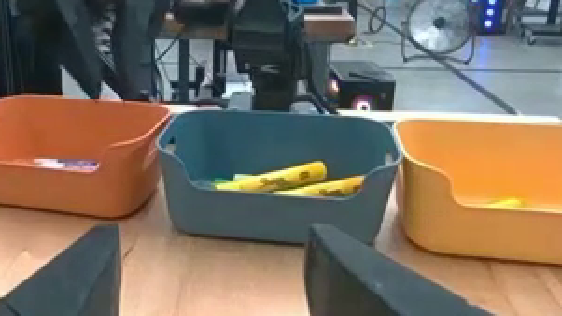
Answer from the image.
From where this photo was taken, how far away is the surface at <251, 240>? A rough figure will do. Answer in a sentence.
The distance from the camera to the surface at <251, 240> is 0.53 meters.
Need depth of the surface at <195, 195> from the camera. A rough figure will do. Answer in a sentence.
The surface at <195, 195> has a depth from the camera of 0.52 meters.
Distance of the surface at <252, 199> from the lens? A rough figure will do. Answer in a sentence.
Relative to the camera, the surface at <252, 199> sits at a depth of 0.51 meters.
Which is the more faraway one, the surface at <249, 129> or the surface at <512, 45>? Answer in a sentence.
When the surface at <249, 129> and the surface at <512, 45> are compared by camera distance, the farther is the surface at <512, 45>.
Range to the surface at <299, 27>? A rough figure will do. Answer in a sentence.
The image puts the surface at <299, 27> at a depth of 0.73 meters.
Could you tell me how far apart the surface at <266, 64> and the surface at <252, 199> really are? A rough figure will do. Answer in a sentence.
The distance from the surface at <266, 64> to the surface at <252, 199> is 0.27 meters.
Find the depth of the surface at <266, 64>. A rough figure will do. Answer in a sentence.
From the lens, the surface at <266, 64> is about 0.74 meters away.
